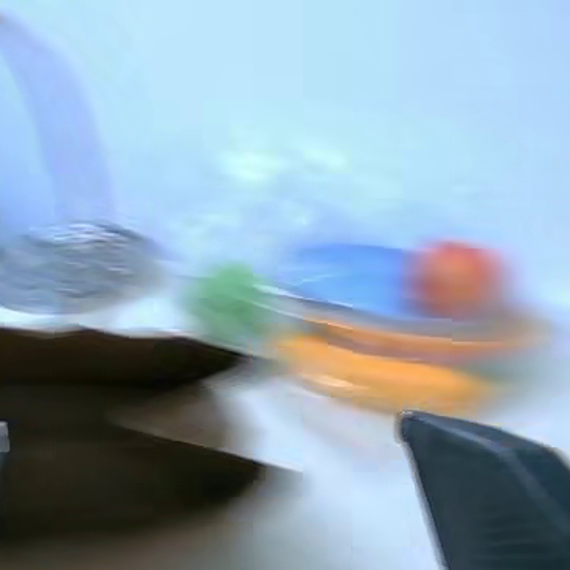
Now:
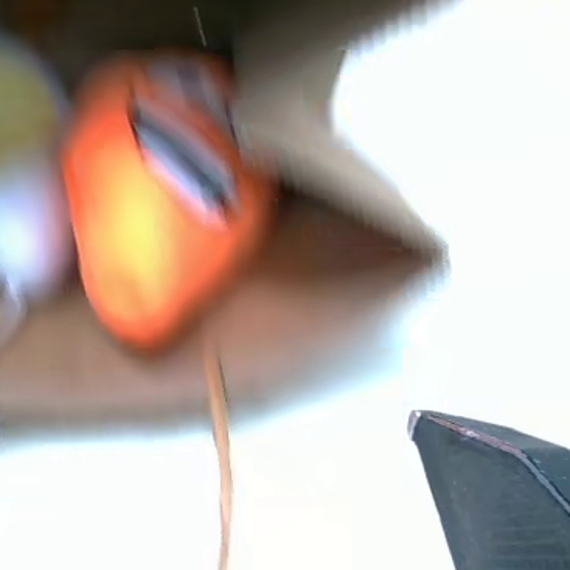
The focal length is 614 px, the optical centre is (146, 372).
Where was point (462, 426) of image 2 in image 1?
on the gripper
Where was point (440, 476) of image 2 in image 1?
on the gripper
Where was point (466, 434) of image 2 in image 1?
on the gripper
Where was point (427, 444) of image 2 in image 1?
on the gripper
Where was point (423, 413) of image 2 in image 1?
on the gripper
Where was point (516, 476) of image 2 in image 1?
on the gripper
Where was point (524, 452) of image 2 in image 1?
on the gripper
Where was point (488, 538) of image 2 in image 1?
on the gripper
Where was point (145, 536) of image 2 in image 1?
out of view
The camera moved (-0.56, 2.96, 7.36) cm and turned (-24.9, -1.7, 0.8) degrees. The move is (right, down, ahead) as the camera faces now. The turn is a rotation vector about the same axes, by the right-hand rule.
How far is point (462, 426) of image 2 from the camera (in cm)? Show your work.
Match in image 1: it moves with the camera, so can't triangulate
Depth ≈ 8.8 cm
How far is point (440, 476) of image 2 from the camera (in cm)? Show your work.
Match in image 1: it moves with the camera, so can't triangulate
Depth ≈ 9.4 cm
